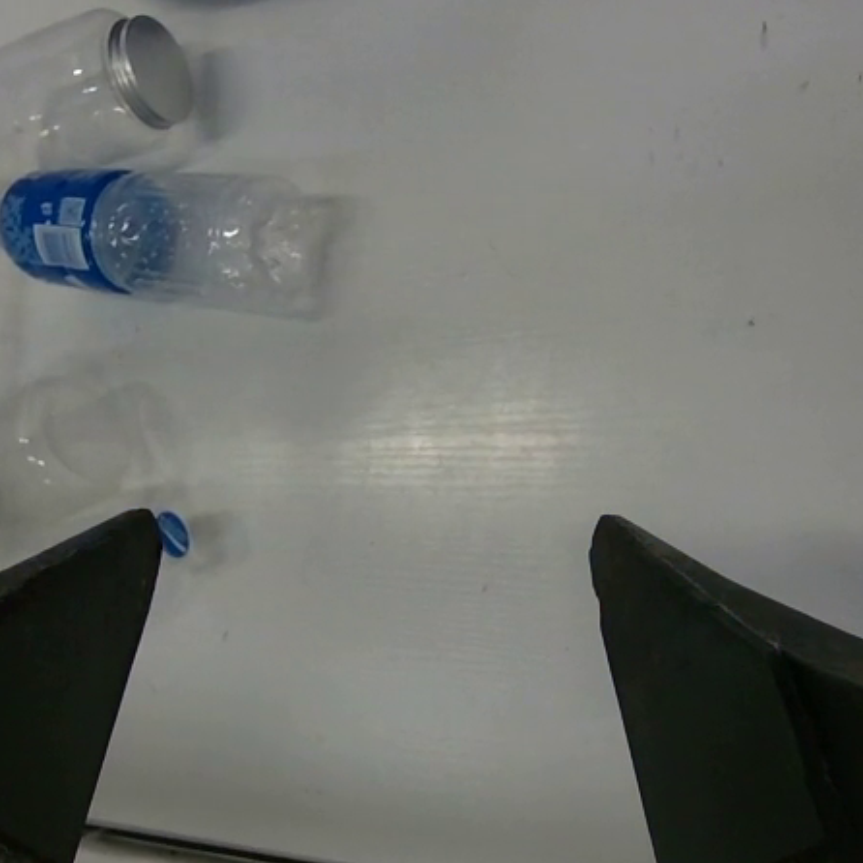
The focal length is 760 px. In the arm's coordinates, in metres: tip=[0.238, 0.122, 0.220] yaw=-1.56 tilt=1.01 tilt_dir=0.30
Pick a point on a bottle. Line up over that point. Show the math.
Bottle: at (231, 242)
Going straight down, the gripper lands at: (582, 512)
Error right in the picture ≈ -0.177 m
Error up in the picture ≈ 0.139 m
Picture right, in the arm's axes = (cos(yaw), sin(yaw)) = (cos(-1.56), sin(-1.56)) = (0.011, -1.000)
Picture up, in the arm's axes = (-sin(yaw), cos(yaw)) = (1.000, 0.011)
Move = error right · picture right + error up · picture up = -0.177 · (0.011, -1.000) + 0.139 · (1.000, 0.011) = (0.137, 0.179) m
Goal = tip + move = (0.238, 0.122) + (0.137, 0.179) = (0.375, 0.301) m
Distance to move = √(0.137² + 0.179²) = 0.225 m
Lined up already (within 0.02 m)? 0.225 ≥ 0.02, so no
